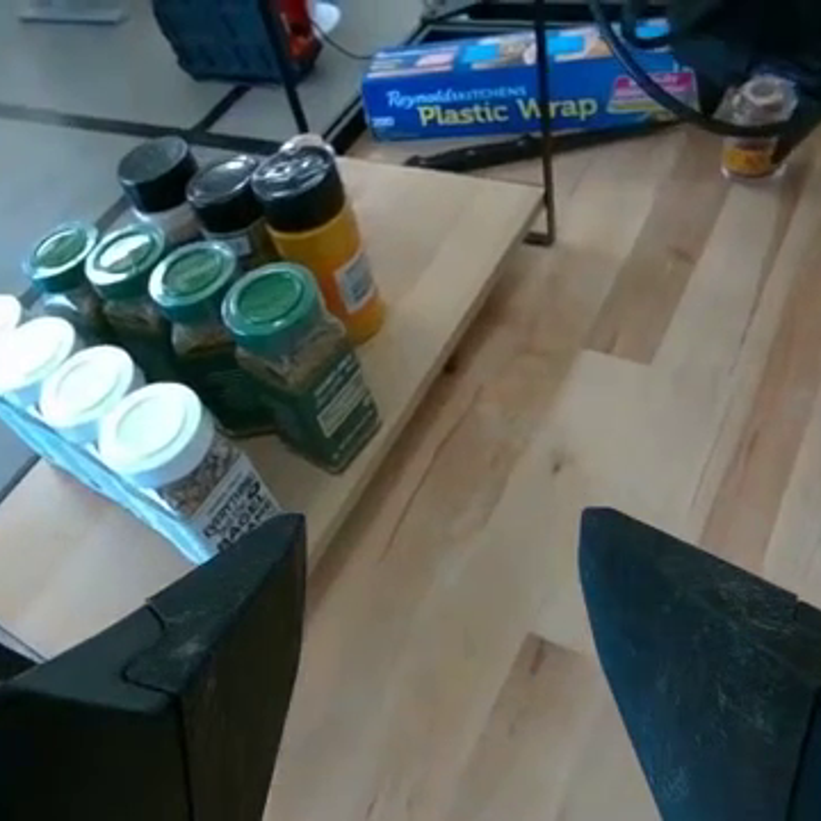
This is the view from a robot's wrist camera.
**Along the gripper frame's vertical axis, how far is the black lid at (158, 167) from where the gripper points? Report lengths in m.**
up: 0.045

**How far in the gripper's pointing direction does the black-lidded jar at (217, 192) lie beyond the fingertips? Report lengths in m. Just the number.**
0.313

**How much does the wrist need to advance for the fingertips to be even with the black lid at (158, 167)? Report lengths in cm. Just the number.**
33.6

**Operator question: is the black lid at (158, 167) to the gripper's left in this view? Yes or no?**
yes

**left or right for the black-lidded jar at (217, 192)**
left

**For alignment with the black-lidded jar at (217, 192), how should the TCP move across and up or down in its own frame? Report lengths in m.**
left: 0.091, up: 0.033

